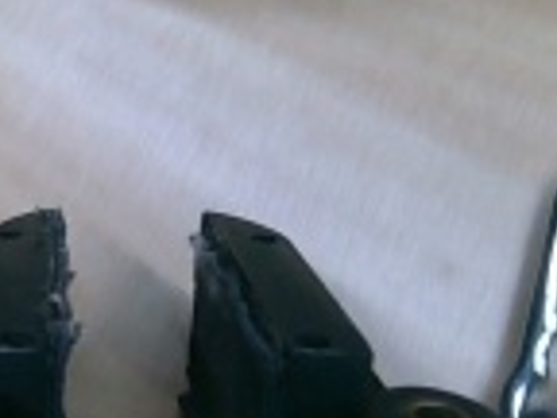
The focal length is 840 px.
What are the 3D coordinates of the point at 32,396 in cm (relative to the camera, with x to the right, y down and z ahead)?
(-2.1, 1.6, 6.9)

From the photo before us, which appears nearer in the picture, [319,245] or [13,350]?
[13,350]

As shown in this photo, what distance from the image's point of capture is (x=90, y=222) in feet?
0.382

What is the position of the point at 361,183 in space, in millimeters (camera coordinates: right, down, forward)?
(11, -3, 124)

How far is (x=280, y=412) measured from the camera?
0.240 ft

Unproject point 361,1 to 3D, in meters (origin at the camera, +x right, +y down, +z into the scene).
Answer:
(0.011, -0.031, 0.135)

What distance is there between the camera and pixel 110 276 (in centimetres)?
11.4

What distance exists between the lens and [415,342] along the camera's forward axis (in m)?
0.116

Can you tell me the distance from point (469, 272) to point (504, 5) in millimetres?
43

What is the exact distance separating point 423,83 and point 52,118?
54 millimetres

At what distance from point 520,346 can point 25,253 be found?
0.066m

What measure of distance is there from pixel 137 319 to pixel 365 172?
38 mm

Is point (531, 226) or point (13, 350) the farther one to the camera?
point (531, 226)

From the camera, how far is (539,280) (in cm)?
12.1

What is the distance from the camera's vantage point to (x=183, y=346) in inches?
4.38

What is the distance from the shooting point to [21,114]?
122 mm

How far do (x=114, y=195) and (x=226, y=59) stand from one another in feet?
0.090

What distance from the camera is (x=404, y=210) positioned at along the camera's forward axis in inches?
4.83

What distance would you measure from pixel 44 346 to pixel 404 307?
5.9cm

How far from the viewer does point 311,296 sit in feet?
0.267
